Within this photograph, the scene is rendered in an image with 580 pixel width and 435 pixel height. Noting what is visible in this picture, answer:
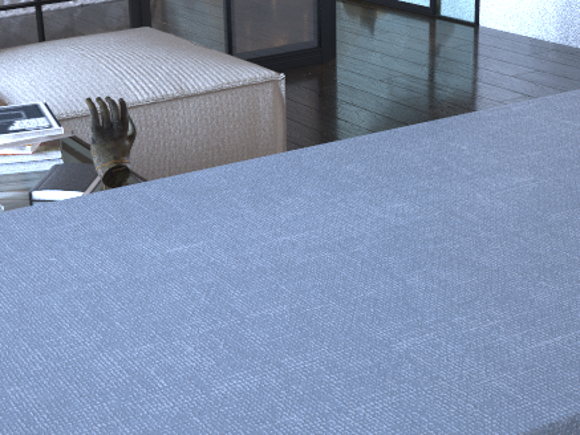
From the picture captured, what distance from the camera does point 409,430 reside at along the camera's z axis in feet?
2.49

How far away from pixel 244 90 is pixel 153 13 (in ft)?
4.43

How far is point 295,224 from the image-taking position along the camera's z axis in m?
1.11

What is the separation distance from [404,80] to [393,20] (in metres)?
1.26

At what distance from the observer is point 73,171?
2.62 metres

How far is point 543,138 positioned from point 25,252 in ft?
1.97

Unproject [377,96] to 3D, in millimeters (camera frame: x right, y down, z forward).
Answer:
(347, -485, 4838)

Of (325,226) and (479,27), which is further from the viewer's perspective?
(479,27)

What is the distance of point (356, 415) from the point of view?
30.6 inches

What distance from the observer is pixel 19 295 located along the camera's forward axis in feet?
3.20

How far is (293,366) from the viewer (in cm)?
84

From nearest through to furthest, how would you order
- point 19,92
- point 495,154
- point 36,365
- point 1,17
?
point 36,365 → point 495,154 → point 19,92 → point 1,17

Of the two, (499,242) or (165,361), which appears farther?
(499,242)

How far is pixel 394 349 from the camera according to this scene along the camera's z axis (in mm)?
866

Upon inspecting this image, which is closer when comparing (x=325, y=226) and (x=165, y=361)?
(x=165, y=361)

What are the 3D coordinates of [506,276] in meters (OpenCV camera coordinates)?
(0.18, 0.05, 0.99)

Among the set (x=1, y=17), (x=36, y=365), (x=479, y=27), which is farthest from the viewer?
(x=479, y=27)

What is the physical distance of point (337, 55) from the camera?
219 inches

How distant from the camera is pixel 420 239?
107 centimetres

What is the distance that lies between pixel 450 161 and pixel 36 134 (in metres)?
1.61

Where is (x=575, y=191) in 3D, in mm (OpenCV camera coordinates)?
(274, -24, 1176)

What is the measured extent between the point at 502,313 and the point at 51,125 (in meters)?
1.97

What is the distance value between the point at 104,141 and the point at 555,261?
5.14 ft
